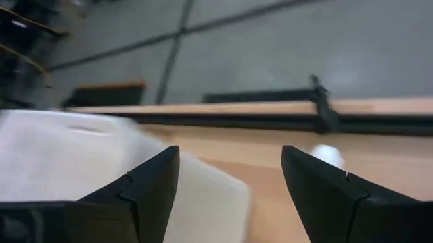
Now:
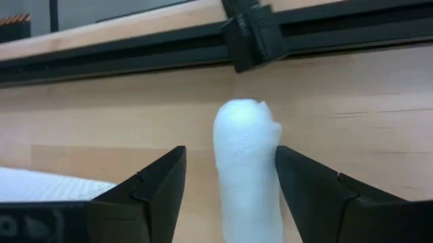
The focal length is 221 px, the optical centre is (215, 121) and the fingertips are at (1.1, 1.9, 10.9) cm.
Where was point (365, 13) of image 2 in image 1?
[385, 118]
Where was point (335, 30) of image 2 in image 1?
[371, 123]
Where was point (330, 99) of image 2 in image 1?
[366, 154]
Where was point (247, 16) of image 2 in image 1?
[325, 113]
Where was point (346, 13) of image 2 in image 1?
[376, 117]
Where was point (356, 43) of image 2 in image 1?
[380, 131]
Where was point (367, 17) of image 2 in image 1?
[387, 120]
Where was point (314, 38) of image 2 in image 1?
[359, 125]
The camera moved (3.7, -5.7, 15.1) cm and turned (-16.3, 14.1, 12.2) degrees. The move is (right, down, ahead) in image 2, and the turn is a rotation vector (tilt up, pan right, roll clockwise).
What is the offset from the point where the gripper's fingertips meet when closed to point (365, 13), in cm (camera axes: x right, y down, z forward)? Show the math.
Match in image 1: (385, 118)
Lens distortion: small
Without the rotation = (385, 118) rotated by (16.3, -14.1, -12.2) degrees = (308, 30)
Disparity in x = 308 - 365 = -57 px
Pixels from centre = 308 - 215 = 93 px
Depth = (focal length * move right - pixels from centre * move ahead) / disparity = (221 * 3.7 - 93 * 15.1) / (-57) = (817.7 - 1404.3) / (-57) = -586.6 / (-57) = 10.3 cm
Right of the camera: about 7.2 cm
Down from the camera: about -5.2 cm
Offset = (right, down, depth) - fingertips = (7.2, -5.2, 10.3) - (1.1, 1.9, 10.9) = (6.1, -7.1, -0.6) cm
Is that point where the fingertips would close? no
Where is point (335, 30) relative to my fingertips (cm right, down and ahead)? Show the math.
Match in image 1: (371, 123)
Lens distortion: small
Without the rotation = (371, 123) rotated by (16.3, -14.1, -12.2) degrees = (297, 37)
Disparity in x = 297 - 335 = -38 px
Pixels from centre = 297 - 215 = 82 px
Depth = (focal length * move right - pixels from centre * move ahead) / disparity = (221 * 3.7 - 82 * 15.1) / (-38) = (817.7 - 1238.2) / (-38) = -420.5 / (-38) = 11.1 cm
Right of the camera = (x - centre x) * depth / focal length = (335 - 215) * 11.1 / 221 = 6.0 cm
Down from the camera = (y - centre y) * depth / focal length = (30 - 121) * 11.1 / 221 = -4.6 cm
Offset = (right, down, depth) - fingertips = (6.0, -4.6, 11.1) - (1.1, 1.9, 10.9) = (4.9, -6.5, 0.2) cm
Is that point where the fingertips would close? no
